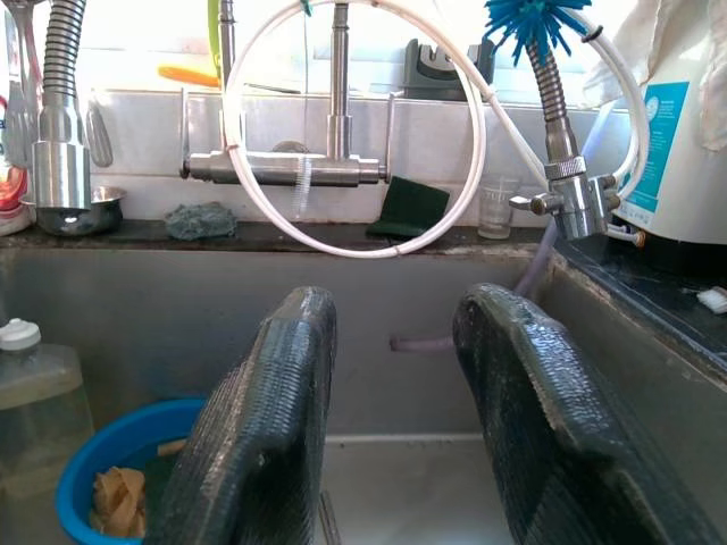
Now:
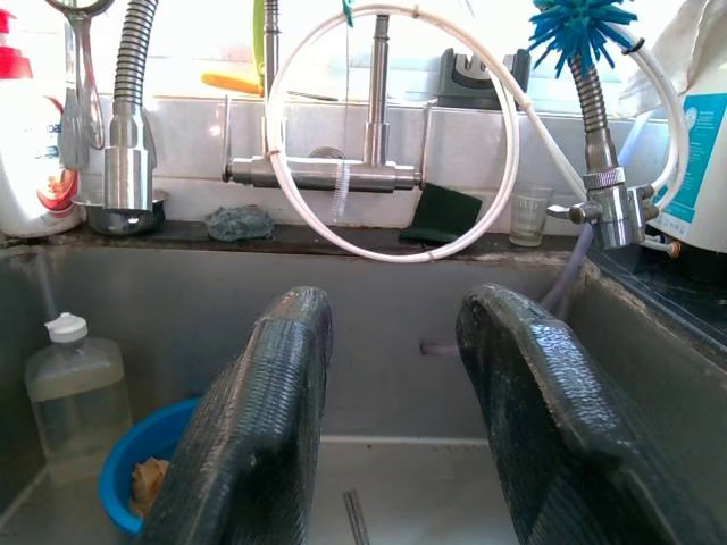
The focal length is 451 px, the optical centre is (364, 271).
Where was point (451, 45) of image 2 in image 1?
[415, 36]
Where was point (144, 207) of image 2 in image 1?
[82, 205]
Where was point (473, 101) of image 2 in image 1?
[438, 93]
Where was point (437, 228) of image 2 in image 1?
[405, 222]
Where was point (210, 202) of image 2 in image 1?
[170, 200]
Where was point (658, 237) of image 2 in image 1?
[624, 228]
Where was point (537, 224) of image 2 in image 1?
[505, 216]
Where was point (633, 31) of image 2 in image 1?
[590, 17]
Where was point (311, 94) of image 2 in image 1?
[271, 87]
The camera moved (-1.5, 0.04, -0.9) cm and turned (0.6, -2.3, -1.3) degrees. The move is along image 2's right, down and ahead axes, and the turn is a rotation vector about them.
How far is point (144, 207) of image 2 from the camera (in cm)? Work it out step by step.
Same point in image 1: (82, 205)
Lens distortion: small
Without the rotation = (82, 205) rotated by (-0.6, 2.3, 1.3) degrees = (108, 205)
Disparity in x = 108 - 144 = -36 px
Pixels from centre = 108 - 364 = -256 px
Depth = (focal length * move right - pixels from centre * move ahead) / disparity = (451 * (-1.5) - (-256) * (-0.9)) / (-36) = (-676.5 - 230.4) / (-36) = -906.9 / (-36) = 25.2 cm
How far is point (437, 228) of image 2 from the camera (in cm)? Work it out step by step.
Same point in image 1: (405, 222)
Lens distortion: small
Without the rotation = (405, 222) rotated by (-0.6, 2.3, 1.3) degrees = (424, 228)
Disparity in x = 424 - 437 = -13 px
Pixels from centre = 424 - 364 = 60 px
Depth = (focal length * move right - pixels from centre * move ahead) / disparity = (451 * (-1.5) - 60 * (-0.9)) / (-13) = (-676.5 - (-54)) / (-13) = -622.5 / (-13) = 47.9 cm
